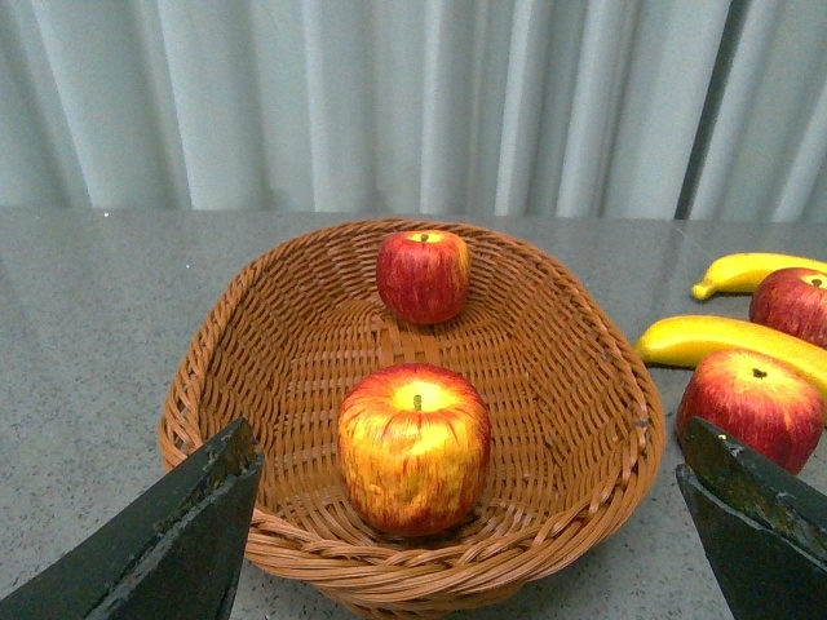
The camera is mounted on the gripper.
the apple basket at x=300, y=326 horizontal offset from tool tip = left: 3.7 inches
TCP to the red apple at x=423, y=265 along tool axis = 9.9 inches
TCP approach distance the apple basket = 10.2 inches
